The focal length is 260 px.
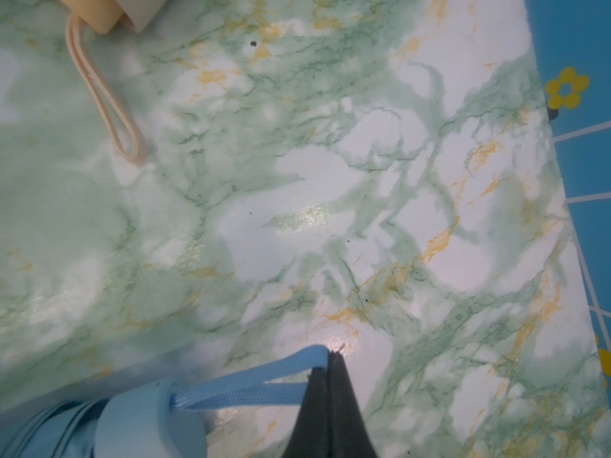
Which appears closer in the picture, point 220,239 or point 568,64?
point 220,239

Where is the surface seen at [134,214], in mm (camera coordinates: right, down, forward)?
(-84, -7, 131)

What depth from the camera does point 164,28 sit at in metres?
0.131

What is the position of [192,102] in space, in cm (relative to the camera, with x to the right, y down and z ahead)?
(-5.8, -6.1, 13.5)

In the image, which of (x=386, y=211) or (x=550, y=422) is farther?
(x=550, y=422)

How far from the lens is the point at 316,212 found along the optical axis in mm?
151

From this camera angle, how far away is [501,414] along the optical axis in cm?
18.5

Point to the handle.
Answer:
[149, 421]

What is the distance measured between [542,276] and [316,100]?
211 mm

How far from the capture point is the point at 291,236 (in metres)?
0.148

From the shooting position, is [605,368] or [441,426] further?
[605,368]

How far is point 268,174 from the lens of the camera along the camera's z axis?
14.4 cm

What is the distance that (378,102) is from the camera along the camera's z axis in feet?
0.515

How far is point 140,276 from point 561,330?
0.986ft

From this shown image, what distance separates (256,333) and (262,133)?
0.341 feet

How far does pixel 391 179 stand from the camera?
0.526 feet

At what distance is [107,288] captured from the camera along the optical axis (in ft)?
0.426

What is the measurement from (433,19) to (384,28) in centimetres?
3.8
